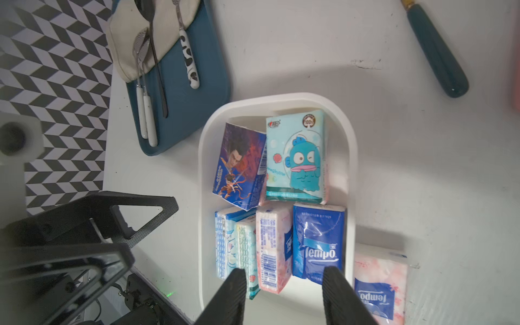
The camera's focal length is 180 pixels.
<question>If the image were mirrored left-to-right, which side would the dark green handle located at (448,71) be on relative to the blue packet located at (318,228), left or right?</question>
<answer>left</answer>
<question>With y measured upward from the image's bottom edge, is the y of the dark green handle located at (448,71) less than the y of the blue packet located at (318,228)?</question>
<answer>no</answer>
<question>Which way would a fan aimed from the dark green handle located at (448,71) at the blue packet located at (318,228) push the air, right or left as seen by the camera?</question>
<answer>left</answer>
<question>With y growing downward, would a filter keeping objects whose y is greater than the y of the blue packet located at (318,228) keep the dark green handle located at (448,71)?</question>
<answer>no</answer>
